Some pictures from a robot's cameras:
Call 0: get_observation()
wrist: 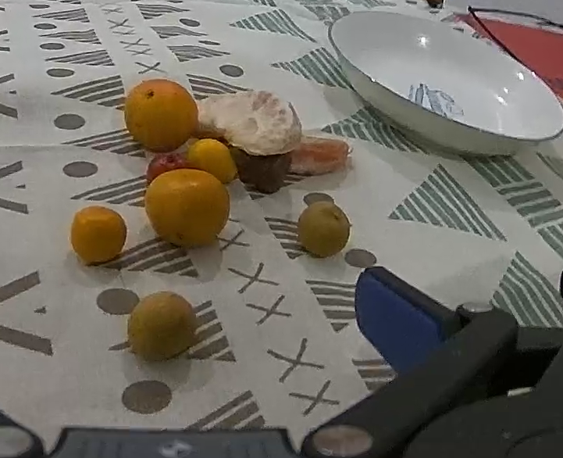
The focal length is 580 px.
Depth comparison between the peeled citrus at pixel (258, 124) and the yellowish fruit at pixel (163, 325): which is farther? The peeled citrus.
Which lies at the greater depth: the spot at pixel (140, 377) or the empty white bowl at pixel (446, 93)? The empty white bowl at pixel (446, 93).
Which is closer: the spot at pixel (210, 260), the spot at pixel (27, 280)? The spot at pixel (27, 280).
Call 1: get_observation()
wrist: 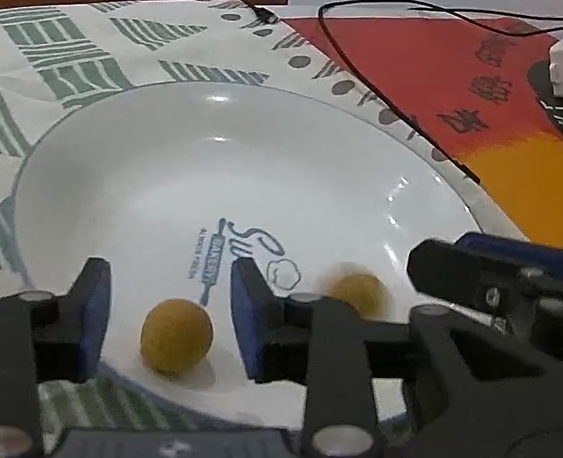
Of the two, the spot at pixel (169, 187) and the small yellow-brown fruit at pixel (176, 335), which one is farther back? The spot at pixel (169, 187).
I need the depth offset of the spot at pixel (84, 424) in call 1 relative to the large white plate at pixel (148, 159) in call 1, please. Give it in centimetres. -9 cm.
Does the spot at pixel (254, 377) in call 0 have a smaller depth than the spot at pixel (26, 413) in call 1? No.
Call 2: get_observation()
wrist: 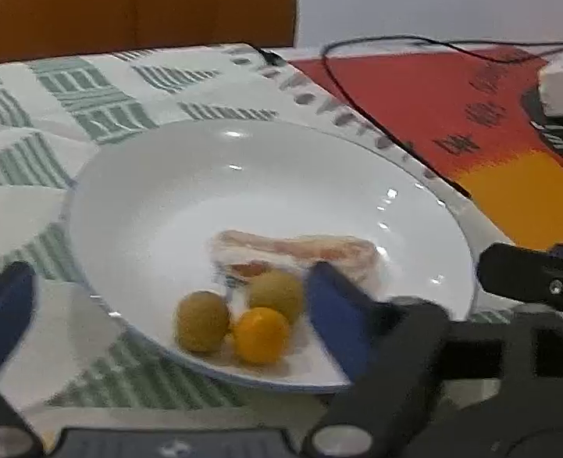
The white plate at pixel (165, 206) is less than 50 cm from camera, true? Yes.
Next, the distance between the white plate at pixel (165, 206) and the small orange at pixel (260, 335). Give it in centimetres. 11 cm.
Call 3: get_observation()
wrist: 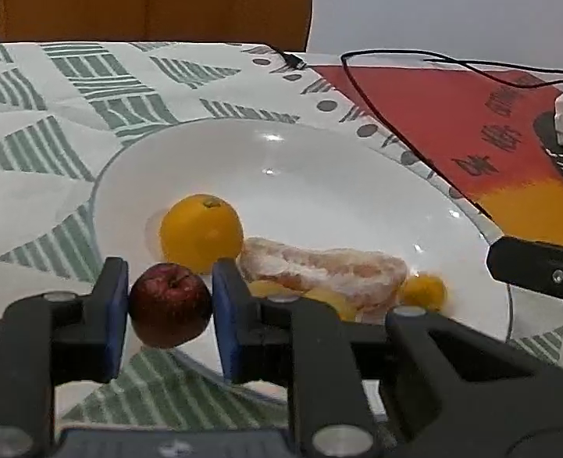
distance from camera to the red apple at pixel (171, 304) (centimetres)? 13 cm.
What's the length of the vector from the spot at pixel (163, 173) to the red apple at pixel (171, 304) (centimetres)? 17 cm.
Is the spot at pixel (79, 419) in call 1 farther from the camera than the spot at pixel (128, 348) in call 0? No.
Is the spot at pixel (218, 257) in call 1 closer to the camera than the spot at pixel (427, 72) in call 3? Yes.
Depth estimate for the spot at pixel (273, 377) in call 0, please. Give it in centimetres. 23 cm.
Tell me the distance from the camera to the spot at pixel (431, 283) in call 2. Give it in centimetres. 30 cm.
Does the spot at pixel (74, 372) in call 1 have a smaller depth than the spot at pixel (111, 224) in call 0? Yes.
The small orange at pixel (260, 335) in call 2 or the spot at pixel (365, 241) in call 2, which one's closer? The small orange at pixel (260, 335) in call 2.
